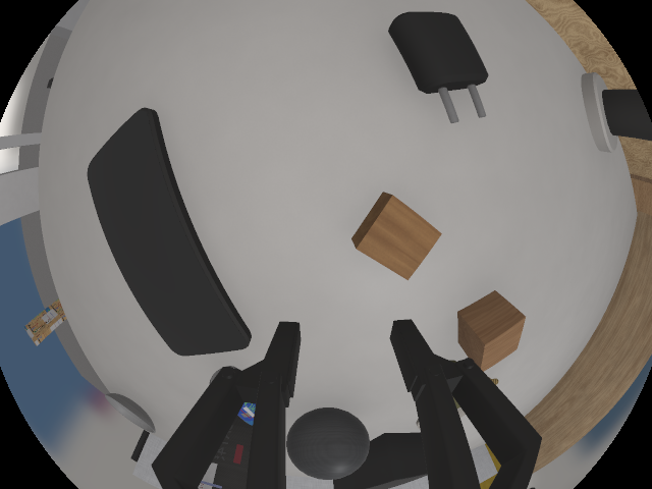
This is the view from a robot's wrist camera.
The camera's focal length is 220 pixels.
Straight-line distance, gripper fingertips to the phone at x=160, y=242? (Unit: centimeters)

10.4 centimeters

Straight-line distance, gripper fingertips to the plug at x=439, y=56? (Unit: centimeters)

12.7 centimeters

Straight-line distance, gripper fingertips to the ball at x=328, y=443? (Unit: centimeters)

9.3 centimeters

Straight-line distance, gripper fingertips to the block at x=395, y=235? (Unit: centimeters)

4.9 centimeters

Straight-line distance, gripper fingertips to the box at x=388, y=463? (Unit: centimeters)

21.3 centimeters

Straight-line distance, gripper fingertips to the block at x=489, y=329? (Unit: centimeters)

8.6 centimeters

